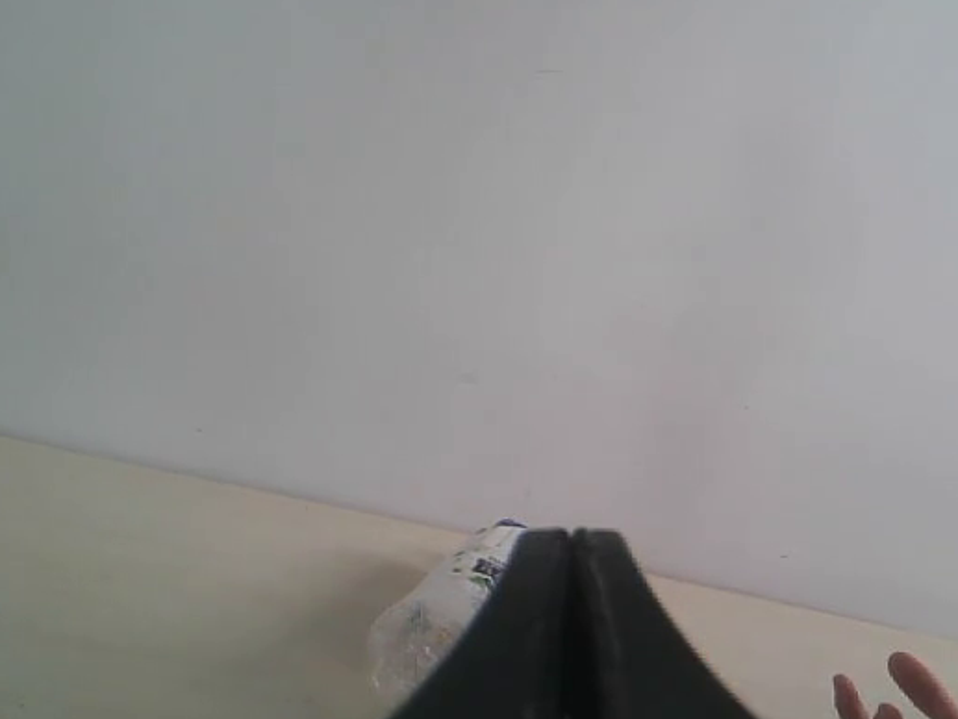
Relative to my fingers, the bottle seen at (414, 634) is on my left.
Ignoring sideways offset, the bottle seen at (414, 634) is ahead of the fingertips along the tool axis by 31.2 centimeters.
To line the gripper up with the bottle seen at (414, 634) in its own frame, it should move 8.6 centimeters left and 24.6 centimeters down.
